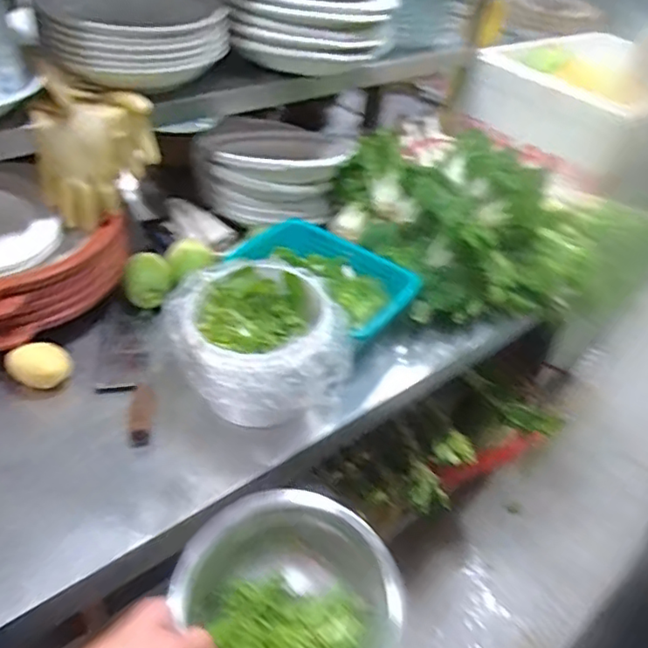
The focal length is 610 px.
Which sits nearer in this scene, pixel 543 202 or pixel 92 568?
pixel 92 568

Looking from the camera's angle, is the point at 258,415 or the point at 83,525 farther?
the point at 258,415

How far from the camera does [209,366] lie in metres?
0.797

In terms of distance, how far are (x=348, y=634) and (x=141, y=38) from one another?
91.2 cm

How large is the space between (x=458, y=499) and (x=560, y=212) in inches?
40.70

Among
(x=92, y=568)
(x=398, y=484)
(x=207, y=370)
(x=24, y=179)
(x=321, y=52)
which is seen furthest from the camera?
(x=398, y=484)

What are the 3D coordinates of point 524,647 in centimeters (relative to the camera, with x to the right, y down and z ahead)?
(52.5, 84.7, 159.0)

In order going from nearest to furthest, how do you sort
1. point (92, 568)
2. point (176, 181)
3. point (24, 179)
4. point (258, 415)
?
point (92, 568) < point (258, 415) < point (24, 179) < point (176, 181)

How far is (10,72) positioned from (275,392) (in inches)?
23.12

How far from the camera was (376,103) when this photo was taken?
1823 millimetres

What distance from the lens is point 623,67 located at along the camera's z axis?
1623mm

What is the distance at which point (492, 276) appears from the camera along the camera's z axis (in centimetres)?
109.9

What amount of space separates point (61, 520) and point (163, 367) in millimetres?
277

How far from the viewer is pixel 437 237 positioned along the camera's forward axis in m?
1.117

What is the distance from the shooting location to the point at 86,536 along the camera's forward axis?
2.428 ft

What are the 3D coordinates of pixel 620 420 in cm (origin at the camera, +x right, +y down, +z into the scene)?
(125.0, 40.7, 256.1)

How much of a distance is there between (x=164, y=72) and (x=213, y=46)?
95mm

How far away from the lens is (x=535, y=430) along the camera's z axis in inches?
58.99

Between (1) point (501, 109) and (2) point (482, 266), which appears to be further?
(1) point (501, 109)

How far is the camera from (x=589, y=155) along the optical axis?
5.454 feet

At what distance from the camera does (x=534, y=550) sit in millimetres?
1709

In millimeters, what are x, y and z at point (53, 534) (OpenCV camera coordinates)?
(-330, 256, 741)

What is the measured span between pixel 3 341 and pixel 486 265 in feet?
2.648
